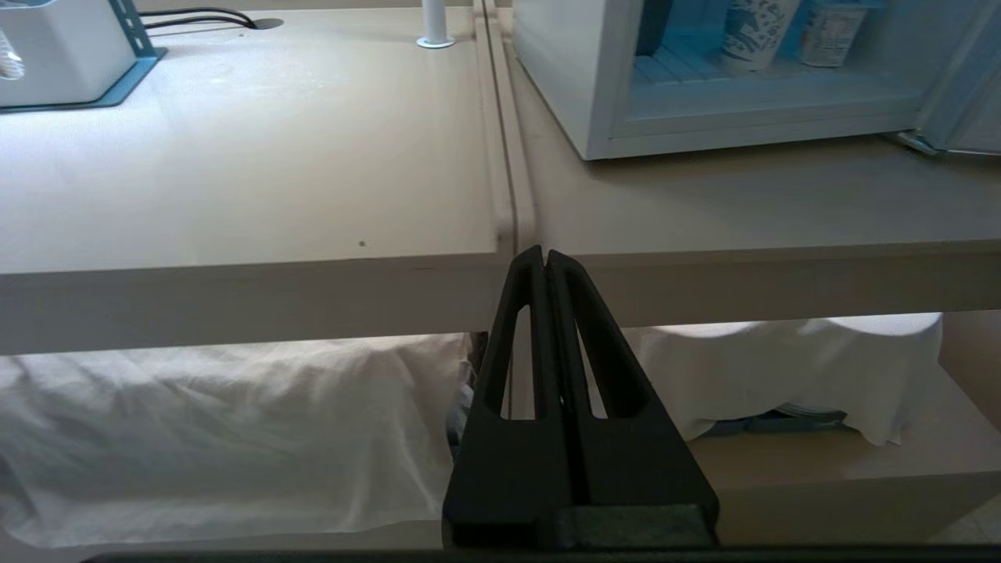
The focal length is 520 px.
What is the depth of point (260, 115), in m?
0.566
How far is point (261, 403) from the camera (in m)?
0.683
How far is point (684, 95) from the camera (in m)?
0.486
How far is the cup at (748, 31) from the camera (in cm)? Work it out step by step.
True span ≈ 5.7 cm
Opposite edges: (724, 29), (784, 36)
Apparent span = √((784 - 724)² + (36 - 29)²) = 60 px
Depth = focal length · true span / apparent span = 520 · 5.7 / 60 = 49.4 cm
